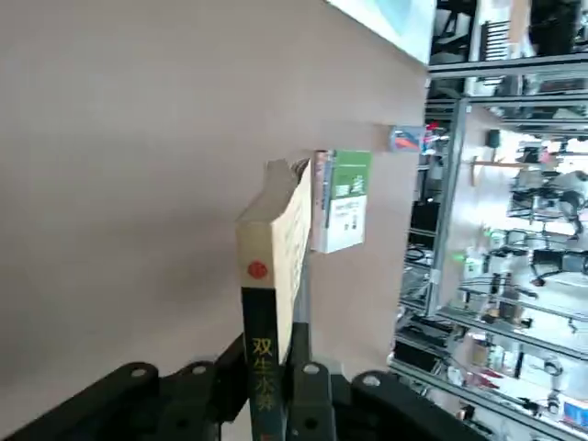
- depth excess of the point at (94, 17) over the point at (229, 417): 316 millimetres.
- depth excess of the point at (186, 274) over the point at (87, 400): 476 millimetres.
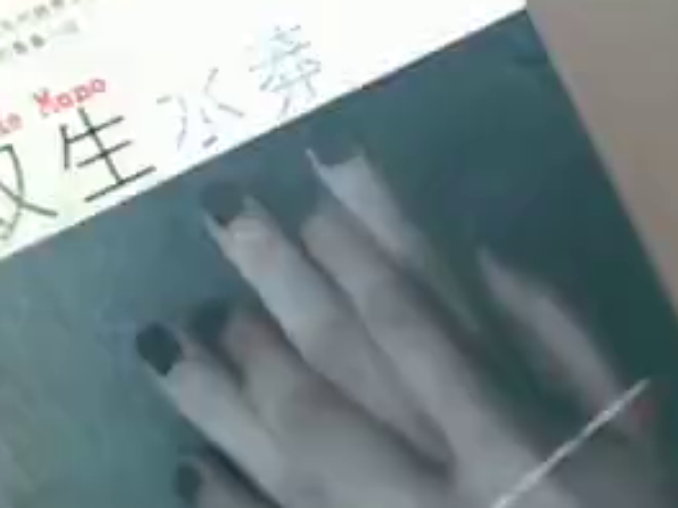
- depth excess of the point at (602, 286) over the point at (278, 168): 33 millimetres.
- depth excess of the point at (419, 62) over the point at (204, 352): 35 millimetres.
